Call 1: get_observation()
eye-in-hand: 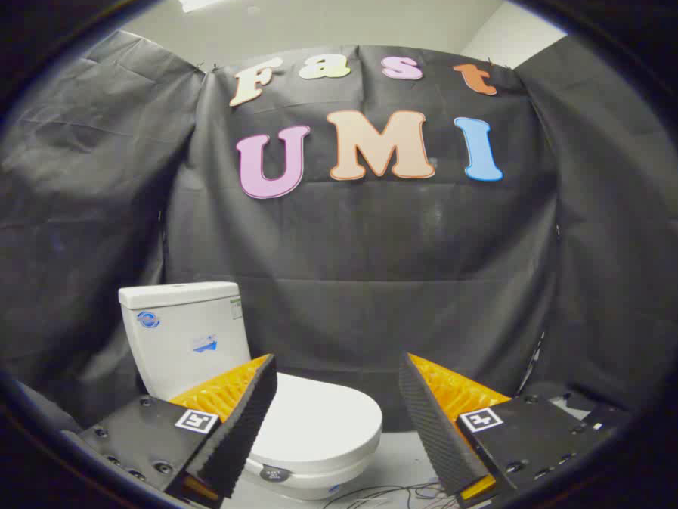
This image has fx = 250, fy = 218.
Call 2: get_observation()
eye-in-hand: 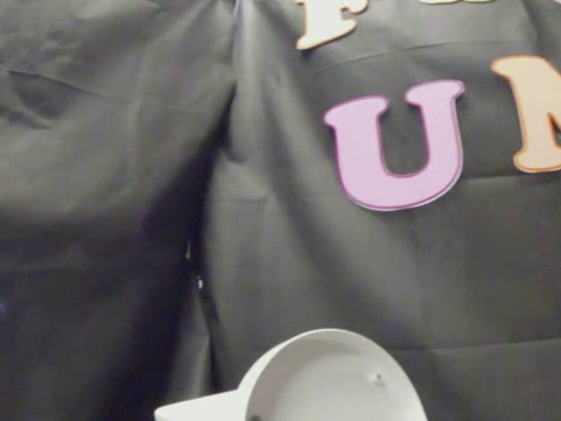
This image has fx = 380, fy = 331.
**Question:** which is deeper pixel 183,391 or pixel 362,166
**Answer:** Pixel 362,166

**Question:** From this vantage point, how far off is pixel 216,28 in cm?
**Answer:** 103 cm

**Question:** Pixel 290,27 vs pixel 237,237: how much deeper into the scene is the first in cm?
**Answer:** 14 cm

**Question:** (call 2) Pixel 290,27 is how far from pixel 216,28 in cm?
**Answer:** 23 cm

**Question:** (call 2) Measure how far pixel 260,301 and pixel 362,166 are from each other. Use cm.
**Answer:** 39 cm

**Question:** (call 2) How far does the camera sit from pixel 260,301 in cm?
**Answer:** 81 cm

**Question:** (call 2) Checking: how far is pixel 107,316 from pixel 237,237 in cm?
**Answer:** 37 cm

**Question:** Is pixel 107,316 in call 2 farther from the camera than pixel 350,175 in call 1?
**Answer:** Nope

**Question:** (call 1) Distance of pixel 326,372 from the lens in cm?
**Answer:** 79 cm

